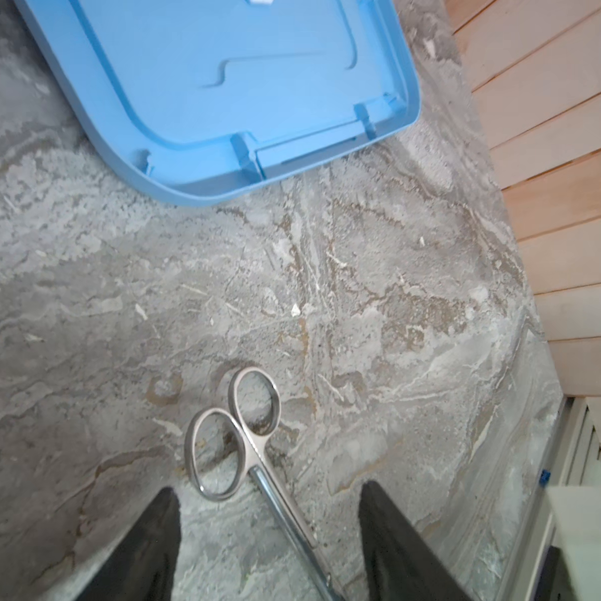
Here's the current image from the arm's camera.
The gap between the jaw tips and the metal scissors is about 5.4cm.
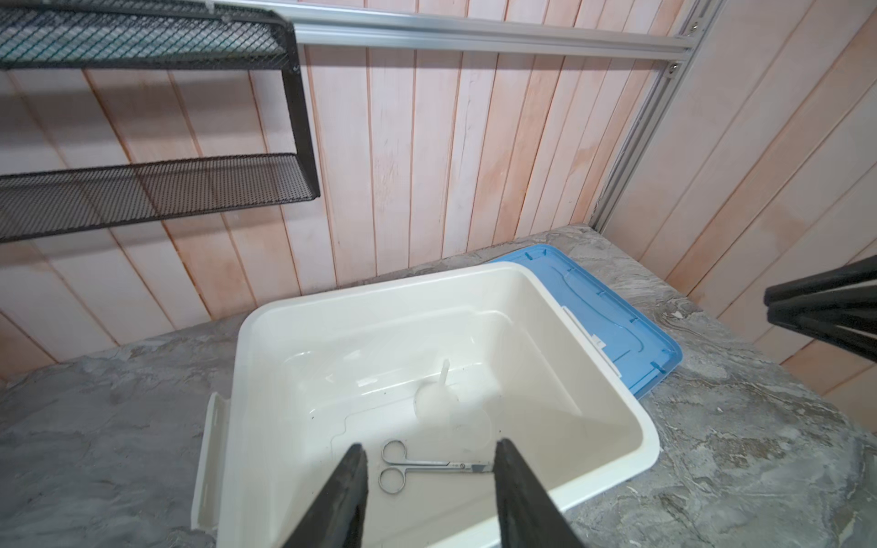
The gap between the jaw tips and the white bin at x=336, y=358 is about 30.5cm.
